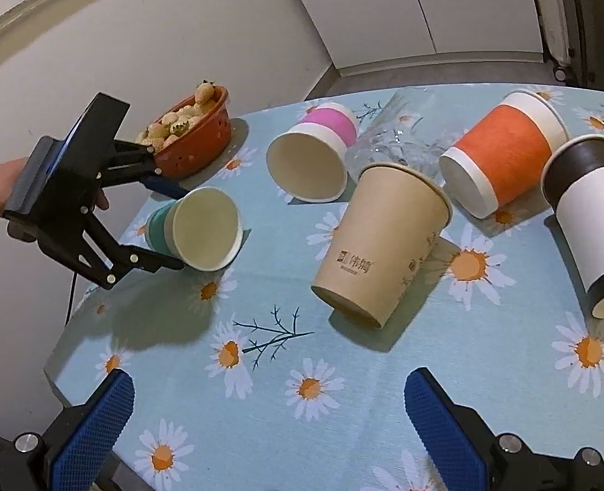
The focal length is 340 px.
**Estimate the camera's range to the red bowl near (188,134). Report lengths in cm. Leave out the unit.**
40.7

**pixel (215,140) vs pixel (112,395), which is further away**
pixel (215,140)

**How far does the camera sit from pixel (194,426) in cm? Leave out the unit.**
21.3

